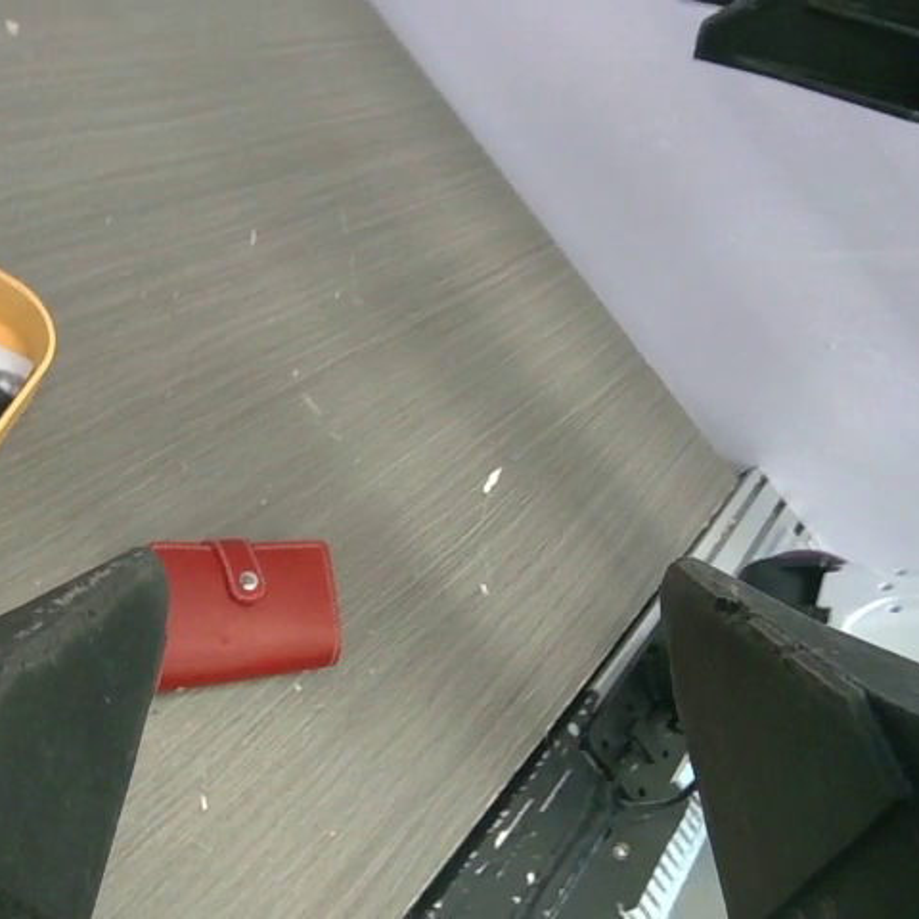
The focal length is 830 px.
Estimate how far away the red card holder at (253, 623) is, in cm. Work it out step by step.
Physical span ~ 7.2 cm
Opposite edges: (244, 541), (249, 678)
Span in the image = sqrt((249 - 244)**2 + (678 - 541)**2) = 137 px
Depth = focal length * physical span / span in the image = 830 * 7.2 / 137 = 43.6 cm
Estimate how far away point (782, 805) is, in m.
0.098
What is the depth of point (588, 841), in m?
0.517
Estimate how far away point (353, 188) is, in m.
0.679
